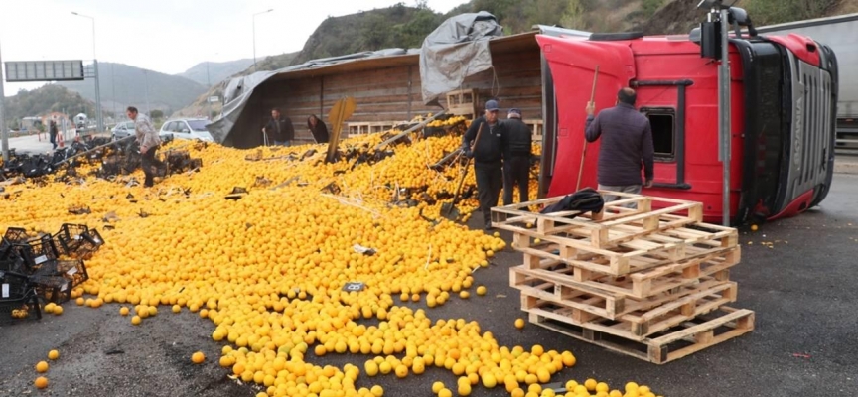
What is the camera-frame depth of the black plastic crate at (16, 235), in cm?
814.8
